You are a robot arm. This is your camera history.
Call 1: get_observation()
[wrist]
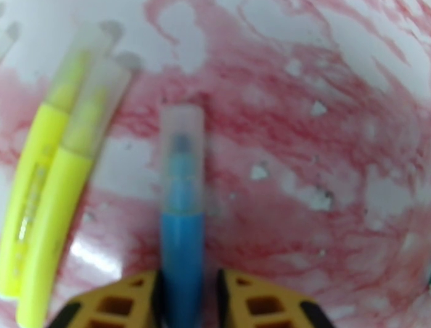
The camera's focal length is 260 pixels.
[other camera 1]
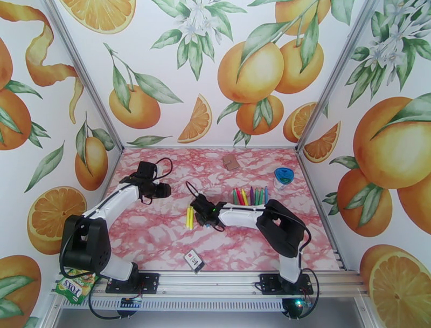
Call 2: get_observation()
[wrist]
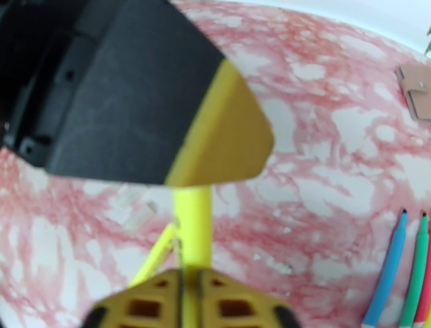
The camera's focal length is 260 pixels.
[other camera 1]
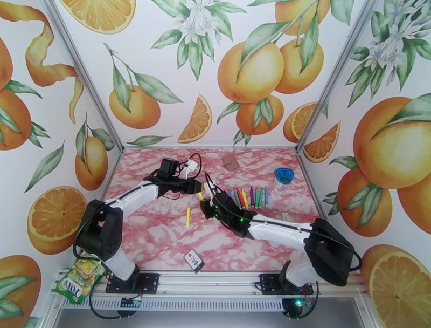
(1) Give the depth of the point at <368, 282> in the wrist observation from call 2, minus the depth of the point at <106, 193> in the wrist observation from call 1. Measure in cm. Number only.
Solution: 9.1
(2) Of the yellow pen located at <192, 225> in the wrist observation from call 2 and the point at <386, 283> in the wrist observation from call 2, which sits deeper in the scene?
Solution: point at <386, 283> in the wrist observation from call 2
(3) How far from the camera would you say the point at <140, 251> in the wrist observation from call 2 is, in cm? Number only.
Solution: 23.8
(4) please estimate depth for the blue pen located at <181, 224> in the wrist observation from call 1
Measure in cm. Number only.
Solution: 8.2
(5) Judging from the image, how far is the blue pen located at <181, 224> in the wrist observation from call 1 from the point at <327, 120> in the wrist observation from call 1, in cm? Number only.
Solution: 7.1
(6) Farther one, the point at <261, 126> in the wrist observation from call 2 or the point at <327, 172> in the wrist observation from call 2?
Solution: point at <327, 172> in the wrist observation from call 2
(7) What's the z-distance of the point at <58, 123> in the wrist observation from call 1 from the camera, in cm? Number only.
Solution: 8.0
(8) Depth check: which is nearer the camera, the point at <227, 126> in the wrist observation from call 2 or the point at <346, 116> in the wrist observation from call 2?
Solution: point at <227, 126> in the wrist observation from call 2
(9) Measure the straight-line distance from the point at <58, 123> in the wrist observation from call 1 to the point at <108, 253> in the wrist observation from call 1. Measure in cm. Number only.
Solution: 5.4
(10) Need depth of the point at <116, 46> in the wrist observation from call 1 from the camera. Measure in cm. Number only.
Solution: 9.2
